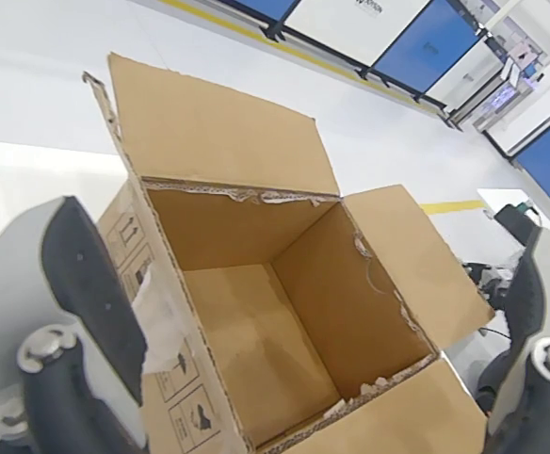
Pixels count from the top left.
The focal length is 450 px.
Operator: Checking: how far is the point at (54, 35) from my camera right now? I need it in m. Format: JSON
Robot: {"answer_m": 1.693}
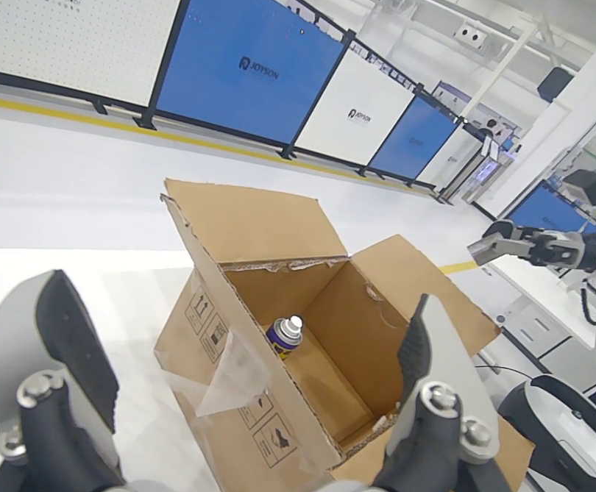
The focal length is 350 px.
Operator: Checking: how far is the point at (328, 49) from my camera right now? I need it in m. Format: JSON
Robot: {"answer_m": 2.972}
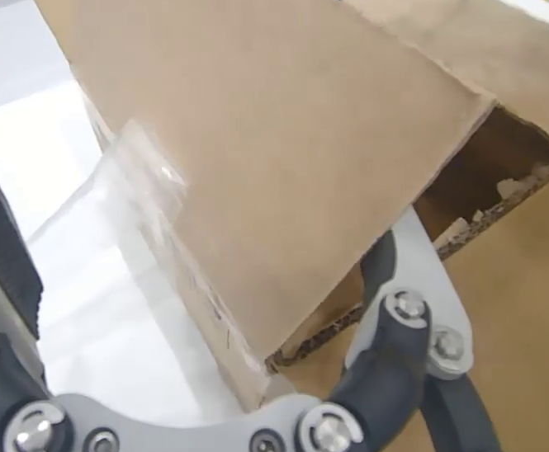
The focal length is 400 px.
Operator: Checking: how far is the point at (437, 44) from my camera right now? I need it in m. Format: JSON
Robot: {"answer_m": 0.271}
